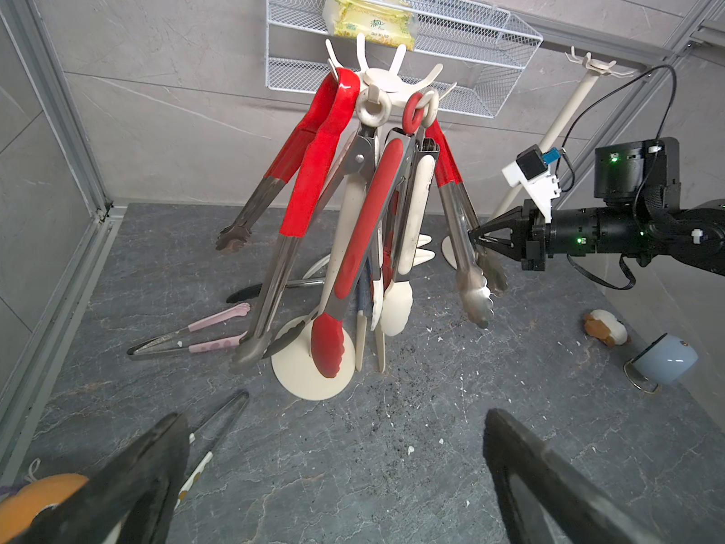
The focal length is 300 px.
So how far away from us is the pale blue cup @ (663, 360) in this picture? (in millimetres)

610 mm

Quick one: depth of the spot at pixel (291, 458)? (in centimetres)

40.6 cm

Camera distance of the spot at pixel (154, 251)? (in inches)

21.5 in

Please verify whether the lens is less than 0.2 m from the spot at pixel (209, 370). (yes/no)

no

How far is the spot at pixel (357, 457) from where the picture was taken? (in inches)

16.9 in

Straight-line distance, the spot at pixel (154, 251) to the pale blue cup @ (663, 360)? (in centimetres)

96.1 cm

